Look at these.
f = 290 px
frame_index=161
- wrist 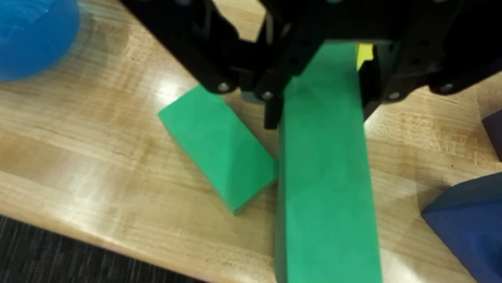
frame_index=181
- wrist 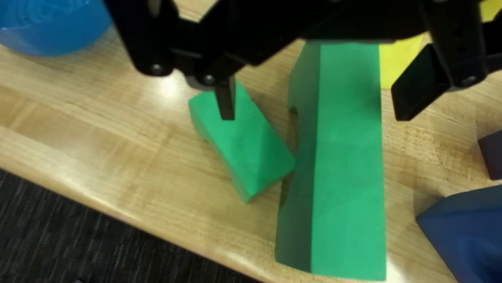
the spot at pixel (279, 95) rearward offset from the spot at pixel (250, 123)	2.2in
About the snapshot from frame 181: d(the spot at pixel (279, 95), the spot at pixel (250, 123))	2.7in
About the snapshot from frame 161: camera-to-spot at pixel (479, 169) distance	7.7in
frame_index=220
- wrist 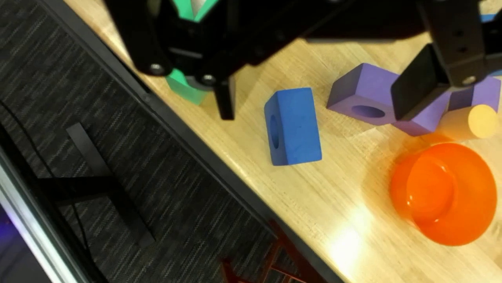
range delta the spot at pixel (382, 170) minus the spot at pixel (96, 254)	-28.5in
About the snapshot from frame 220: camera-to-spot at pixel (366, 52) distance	13.6in
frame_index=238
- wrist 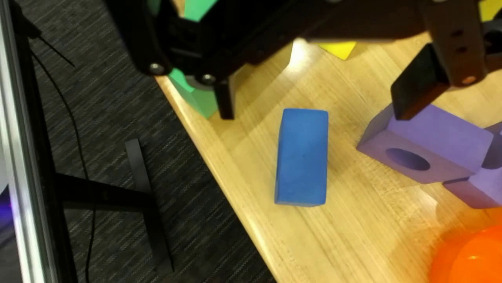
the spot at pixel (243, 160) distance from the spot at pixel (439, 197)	8.0in
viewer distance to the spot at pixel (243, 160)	11.8in
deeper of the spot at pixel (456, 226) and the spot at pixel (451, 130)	the spot at pixel (456, 226)
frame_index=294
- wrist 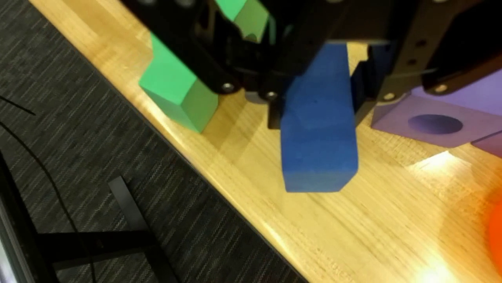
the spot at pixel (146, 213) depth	33.4in
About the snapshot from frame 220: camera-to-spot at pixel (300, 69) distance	13.4in
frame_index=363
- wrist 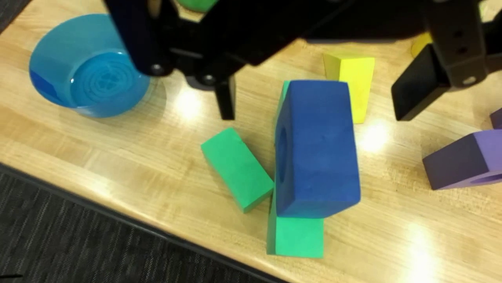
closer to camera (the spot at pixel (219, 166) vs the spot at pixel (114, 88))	the spot at pixel (219, 166)
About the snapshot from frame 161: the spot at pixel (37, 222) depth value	7.0in
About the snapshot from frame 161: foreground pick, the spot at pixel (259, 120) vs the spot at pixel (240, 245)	the spot at pixel (240, 245)
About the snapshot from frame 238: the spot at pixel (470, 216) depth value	11.4in
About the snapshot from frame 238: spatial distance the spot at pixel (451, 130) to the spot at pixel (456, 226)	4.9in
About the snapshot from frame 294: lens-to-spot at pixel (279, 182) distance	8.5in
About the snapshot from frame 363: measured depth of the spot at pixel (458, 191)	12.7in
